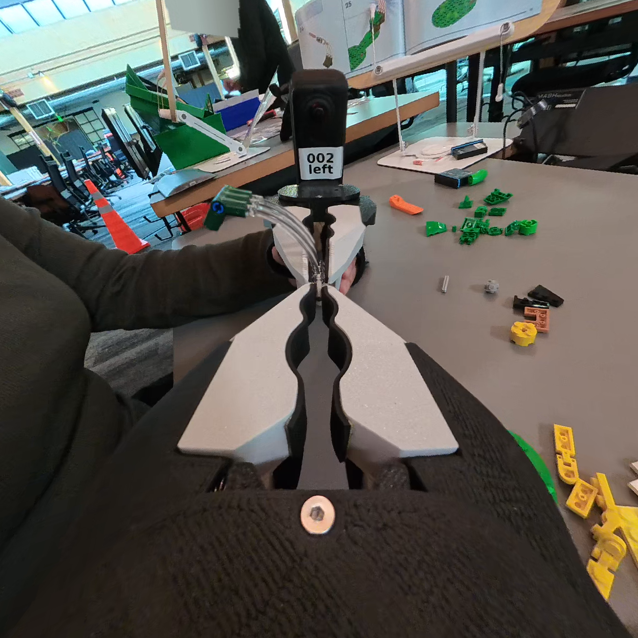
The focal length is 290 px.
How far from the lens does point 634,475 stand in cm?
14.9

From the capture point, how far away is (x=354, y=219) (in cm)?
20.7

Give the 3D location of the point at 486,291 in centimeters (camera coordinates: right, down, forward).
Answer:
(15.4, -2.6, 26.6)

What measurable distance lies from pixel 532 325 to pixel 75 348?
0.365 meters

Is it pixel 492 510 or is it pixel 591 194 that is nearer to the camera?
pixel 492 510

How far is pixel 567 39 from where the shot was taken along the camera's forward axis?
1.358 m

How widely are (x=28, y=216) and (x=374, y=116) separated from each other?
693mm

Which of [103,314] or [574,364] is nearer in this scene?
[574,364]

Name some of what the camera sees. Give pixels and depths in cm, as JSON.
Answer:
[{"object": "stand", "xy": [447, 49], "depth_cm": 45.3}, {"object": "tubes", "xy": [292, 224], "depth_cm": 14.4}, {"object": "orange separator", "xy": [405, 204], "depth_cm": 44.4}]

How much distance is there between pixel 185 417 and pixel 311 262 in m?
0.111

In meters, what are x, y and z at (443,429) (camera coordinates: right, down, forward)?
(0.029, 0.026, 0.069)

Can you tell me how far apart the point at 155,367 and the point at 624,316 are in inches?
64.79

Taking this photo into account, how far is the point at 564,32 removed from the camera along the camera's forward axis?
1376 millimetres

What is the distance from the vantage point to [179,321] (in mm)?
362

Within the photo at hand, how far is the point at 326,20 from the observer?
0.501m

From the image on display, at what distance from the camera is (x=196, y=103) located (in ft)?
13.573

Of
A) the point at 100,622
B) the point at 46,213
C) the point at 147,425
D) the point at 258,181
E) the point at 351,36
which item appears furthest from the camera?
the point at 46,213

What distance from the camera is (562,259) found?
27.6cm
